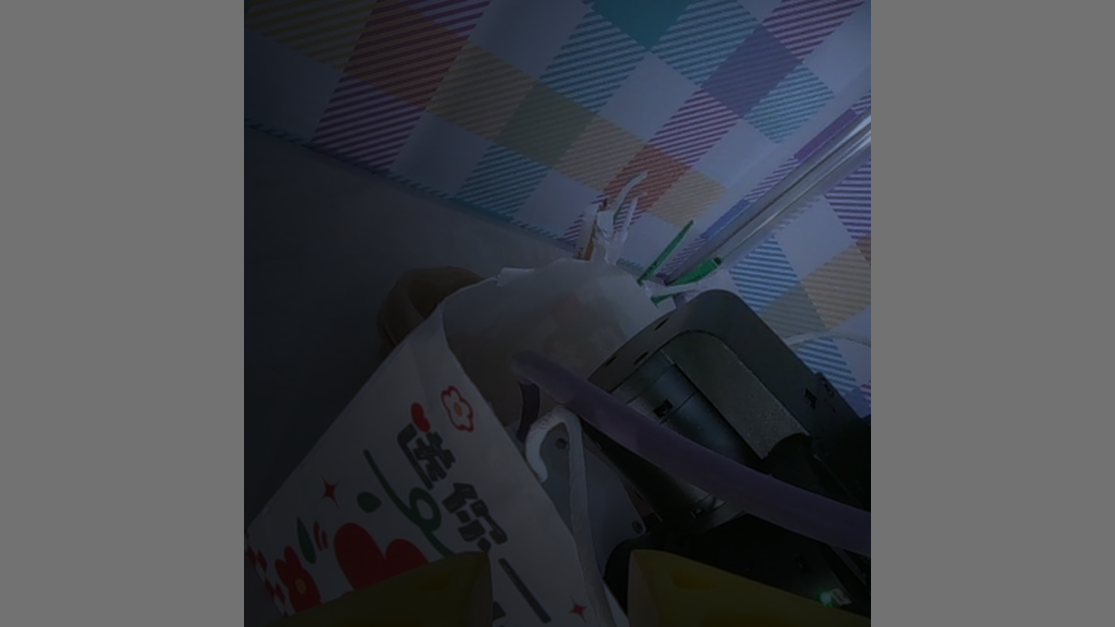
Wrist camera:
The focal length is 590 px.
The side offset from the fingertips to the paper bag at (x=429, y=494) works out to 2 inches to the left.
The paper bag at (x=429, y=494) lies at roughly 9 inches from the camera.
